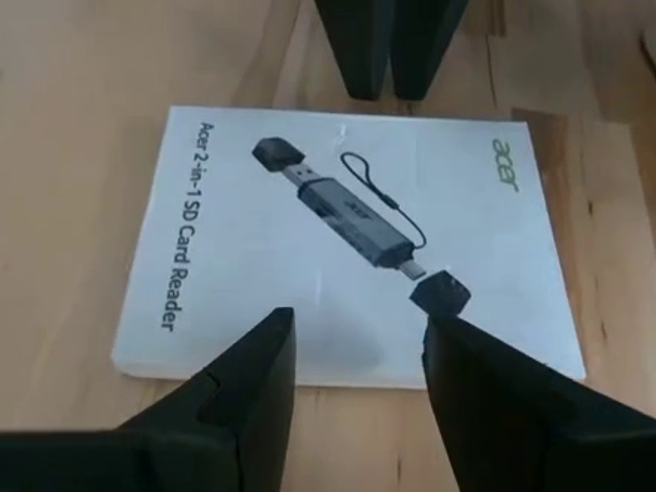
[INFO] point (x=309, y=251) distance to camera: 132 millimeters
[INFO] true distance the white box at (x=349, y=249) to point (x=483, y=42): 119 millimeters
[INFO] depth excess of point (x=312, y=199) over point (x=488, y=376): 66 millimeters
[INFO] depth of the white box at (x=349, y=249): 133 millimeters
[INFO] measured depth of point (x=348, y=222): 137 millimeters
